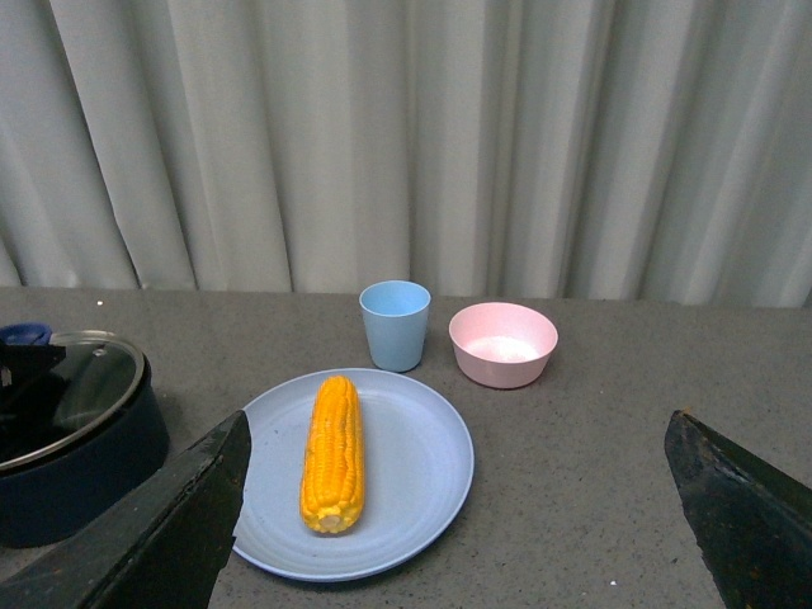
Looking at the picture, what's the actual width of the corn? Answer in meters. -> roughly 0.047 meters
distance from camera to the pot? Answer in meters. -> roughly 0.370 meters
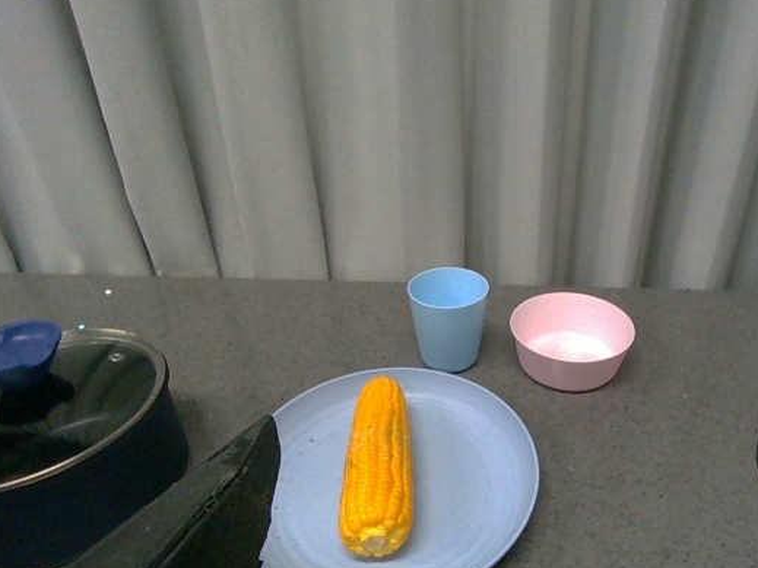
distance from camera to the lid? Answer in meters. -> roughly 0.467 meters
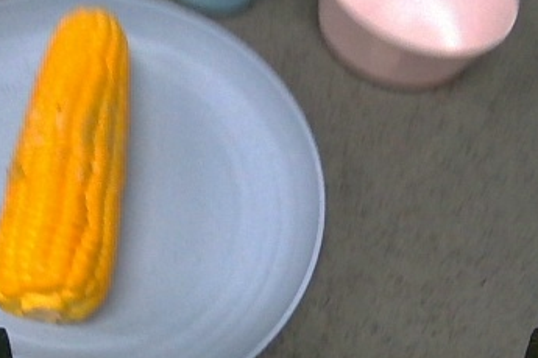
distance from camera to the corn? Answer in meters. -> roughly 0.240 meters
